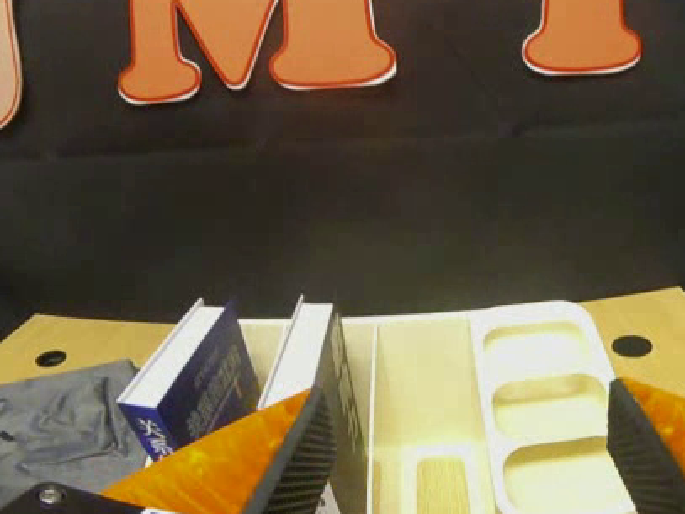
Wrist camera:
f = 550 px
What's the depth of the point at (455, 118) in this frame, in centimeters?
Approx. 58.5 centimeters.
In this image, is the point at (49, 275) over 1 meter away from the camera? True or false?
False.
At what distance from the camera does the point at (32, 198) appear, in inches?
Approx. 28.0 inches.
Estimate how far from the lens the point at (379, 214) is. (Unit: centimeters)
Approx. 66.8 centimeters.
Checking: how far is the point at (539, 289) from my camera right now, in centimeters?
Approx. 70.5 centimeters.
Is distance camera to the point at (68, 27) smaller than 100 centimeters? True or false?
True.
